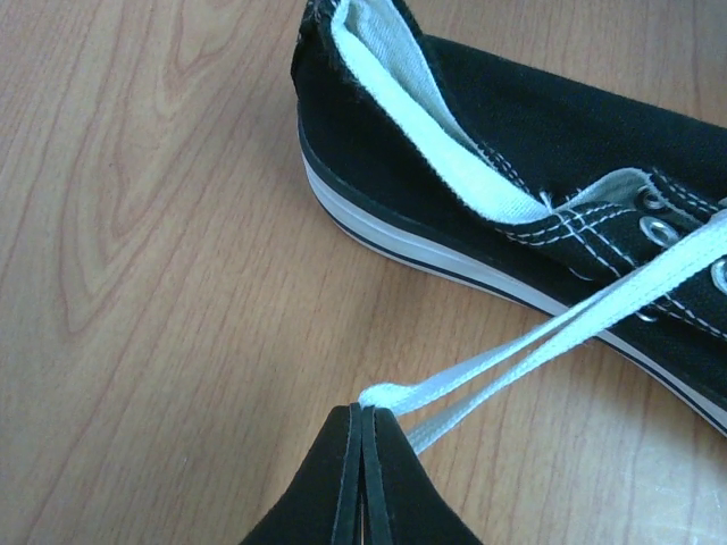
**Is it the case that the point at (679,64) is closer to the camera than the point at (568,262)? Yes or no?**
No.

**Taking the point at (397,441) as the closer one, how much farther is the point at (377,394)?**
4.2cm.

